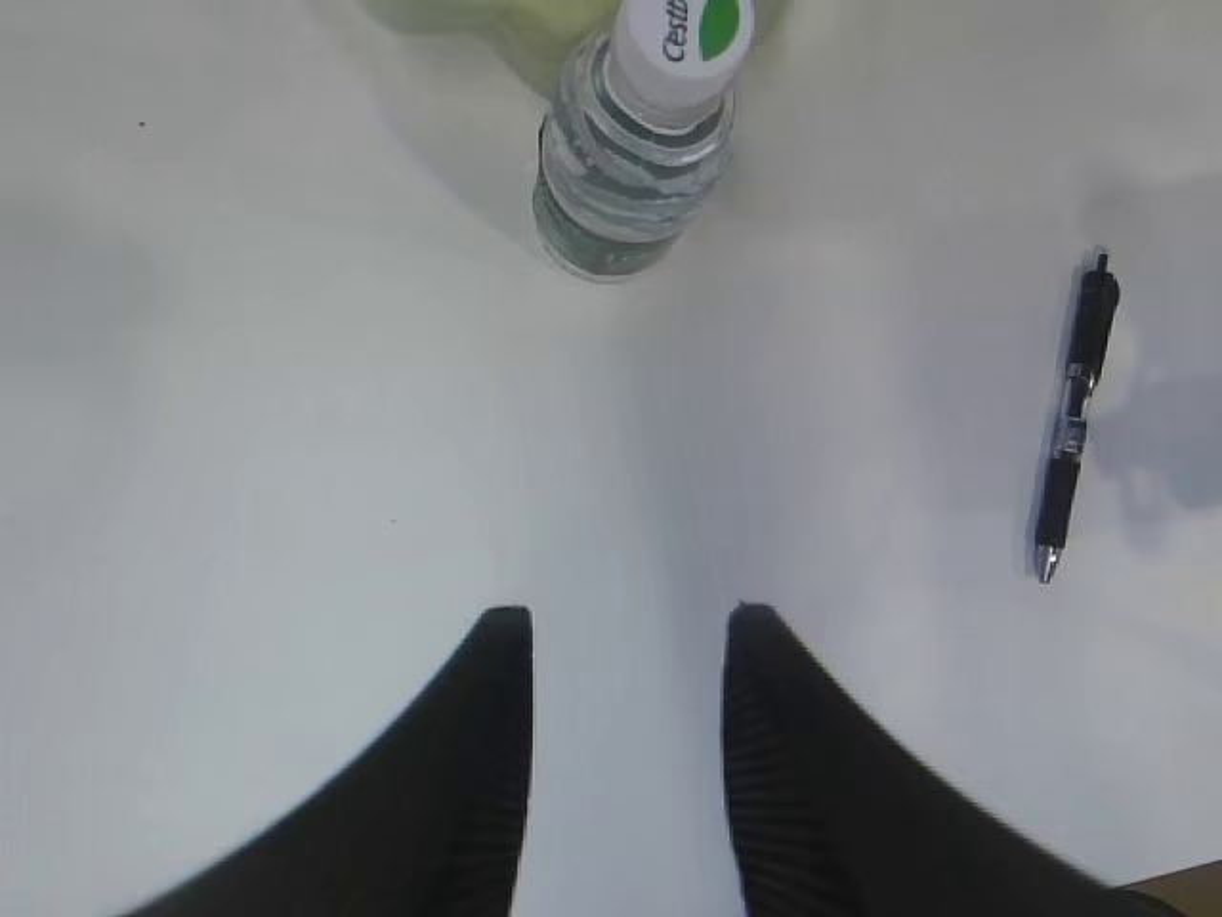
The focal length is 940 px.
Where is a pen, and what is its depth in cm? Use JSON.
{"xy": [1100, 291], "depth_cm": 41.7}
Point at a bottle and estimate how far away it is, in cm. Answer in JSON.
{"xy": [634, 134], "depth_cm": 25.8}
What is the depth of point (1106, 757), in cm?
41.3
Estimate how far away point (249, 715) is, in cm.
37.2
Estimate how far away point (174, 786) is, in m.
0.37
